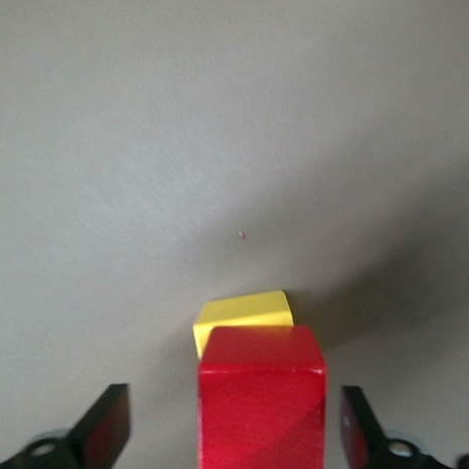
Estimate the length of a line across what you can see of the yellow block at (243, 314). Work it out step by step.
Physical size ≈ 5.5 cm
Opposite edges: (193, 333), (287, 299)
Size in pixels = √((287 − 193)² + (333 − 299)²) = 100 px
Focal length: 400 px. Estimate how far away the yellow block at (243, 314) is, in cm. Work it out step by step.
Depth = focal length × physical size / size in pixels = 400 × 5.5 / 100 = 22.0 cm
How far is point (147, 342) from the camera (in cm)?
24.5
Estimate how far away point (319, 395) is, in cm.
15.5
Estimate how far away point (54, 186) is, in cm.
23.0
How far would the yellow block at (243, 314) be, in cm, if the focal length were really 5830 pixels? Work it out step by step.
Depth = focal length × physical size / size in pixels = 5830 × 5.5 / 100 = 320.6 cm
